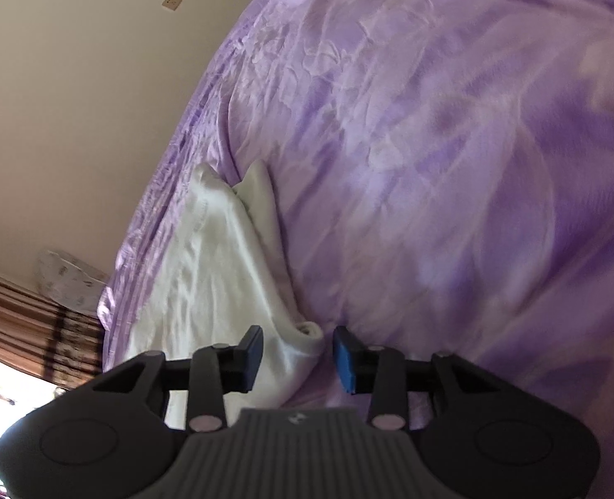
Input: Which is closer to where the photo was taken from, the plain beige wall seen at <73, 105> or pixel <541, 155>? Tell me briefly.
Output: Should be pixel <541, 155>.
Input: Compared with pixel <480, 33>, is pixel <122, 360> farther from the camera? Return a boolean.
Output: True
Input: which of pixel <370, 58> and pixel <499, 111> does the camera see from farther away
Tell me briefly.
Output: Looks like pixel <370, 58>.
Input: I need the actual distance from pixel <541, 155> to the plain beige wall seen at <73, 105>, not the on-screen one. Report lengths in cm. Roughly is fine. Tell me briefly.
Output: Looks like 204 cm.
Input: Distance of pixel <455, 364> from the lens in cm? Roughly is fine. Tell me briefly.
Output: Its depth is about 8 cm.
